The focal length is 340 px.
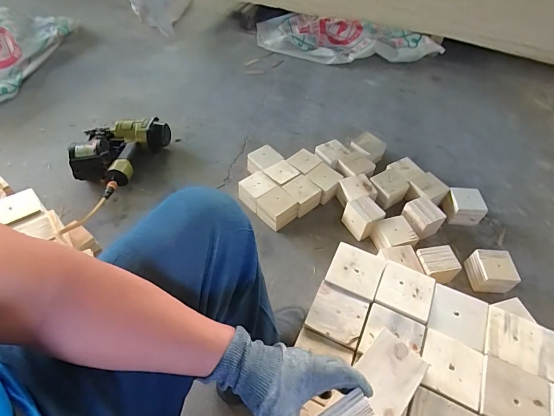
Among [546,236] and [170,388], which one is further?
[546,236]

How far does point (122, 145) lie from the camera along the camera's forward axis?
1.186 metres

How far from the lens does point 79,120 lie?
132.8 centimetres

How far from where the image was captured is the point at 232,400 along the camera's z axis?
0.735m

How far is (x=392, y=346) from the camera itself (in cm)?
52.1

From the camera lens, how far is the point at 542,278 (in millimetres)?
998

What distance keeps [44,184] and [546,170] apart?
70.67 inches

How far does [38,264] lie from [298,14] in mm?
2665

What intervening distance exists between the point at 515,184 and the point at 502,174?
0.191 ft

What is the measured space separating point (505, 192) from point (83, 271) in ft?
4.429

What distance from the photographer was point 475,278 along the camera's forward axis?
93.2 cm

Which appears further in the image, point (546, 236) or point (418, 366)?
point (546, 236)

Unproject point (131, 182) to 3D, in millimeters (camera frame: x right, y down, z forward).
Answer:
(-498, -86, 1165)

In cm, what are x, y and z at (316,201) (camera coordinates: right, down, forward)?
(12.6, -2.0, 107.7)

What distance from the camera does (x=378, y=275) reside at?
62.1 centimetres

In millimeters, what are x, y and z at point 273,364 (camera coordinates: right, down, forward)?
(-4, 177, 386)

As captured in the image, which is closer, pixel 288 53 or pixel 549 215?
pixel 549 215

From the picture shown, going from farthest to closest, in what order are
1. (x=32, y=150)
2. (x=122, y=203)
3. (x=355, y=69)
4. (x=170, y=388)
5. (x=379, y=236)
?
(x=355, y=69), (x=32, y=150), (x=122, y=203), (x=379, y=236), (x=170, y=388)

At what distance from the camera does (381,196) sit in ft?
3.500

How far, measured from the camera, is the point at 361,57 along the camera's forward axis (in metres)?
1.982

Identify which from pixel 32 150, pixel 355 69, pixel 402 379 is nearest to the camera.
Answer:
pixel 402 379

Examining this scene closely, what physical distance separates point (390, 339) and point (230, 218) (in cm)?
31.2

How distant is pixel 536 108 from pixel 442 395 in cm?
167.3
